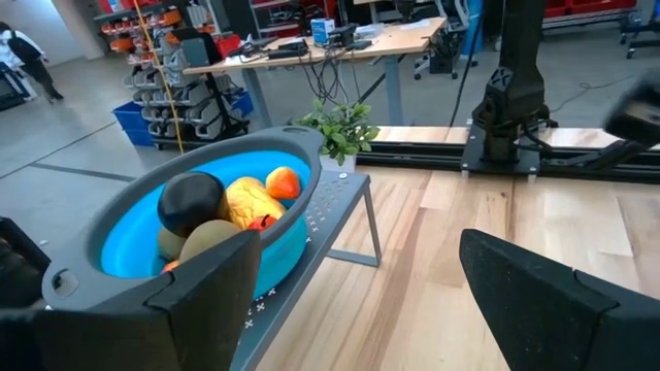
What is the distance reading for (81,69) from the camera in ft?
18.363

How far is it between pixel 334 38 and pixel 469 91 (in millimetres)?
1524

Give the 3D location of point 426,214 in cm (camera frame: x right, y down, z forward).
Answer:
(15.3, 4.3, 54.6)

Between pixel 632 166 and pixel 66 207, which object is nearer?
pixel 632 166

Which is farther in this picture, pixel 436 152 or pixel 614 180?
pixel 436 152

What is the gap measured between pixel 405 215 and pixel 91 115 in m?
5.235

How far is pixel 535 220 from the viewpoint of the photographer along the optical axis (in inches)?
19.20

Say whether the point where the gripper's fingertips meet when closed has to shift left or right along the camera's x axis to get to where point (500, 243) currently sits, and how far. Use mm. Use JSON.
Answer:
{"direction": "right", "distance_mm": 36}

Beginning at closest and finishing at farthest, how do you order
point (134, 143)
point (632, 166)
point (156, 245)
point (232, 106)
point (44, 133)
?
point (156, 245)
point (632, 166)
point (232, 106)
point (134, 143)
point (44, 133)

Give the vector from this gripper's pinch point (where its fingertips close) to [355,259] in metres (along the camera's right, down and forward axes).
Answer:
(0.023, 0.085, 0.386)

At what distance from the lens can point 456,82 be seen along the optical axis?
125.12 inches

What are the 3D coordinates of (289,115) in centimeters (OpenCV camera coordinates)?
(-41.7, -69.7, 319.8)

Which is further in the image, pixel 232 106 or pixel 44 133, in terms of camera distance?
pixel 44 133

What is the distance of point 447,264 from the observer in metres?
0.455

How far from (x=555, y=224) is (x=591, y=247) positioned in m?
0.055

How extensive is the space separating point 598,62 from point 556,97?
0.833m

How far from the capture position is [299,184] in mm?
303

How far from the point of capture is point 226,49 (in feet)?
8.216

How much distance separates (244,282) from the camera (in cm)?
9.2

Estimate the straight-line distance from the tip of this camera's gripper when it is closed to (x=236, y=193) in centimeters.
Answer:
22.2

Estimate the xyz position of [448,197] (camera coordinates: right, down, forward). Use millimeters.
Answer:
(197, 15, 569)

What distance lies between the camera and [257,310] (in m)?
0.264

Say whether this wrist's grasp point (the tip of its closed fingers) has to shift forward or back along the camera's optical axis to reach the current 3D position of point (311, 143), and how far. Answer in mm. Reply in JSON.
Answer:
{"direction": "forward", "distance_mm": 195}

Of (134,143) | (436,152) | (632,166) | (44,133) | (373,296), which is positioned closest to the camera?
(373,296)

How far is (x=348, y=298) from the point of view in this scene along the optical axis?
442 mm

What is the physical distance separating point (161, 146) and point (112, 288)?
3464mm

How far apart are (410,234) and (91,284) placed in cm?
41.0
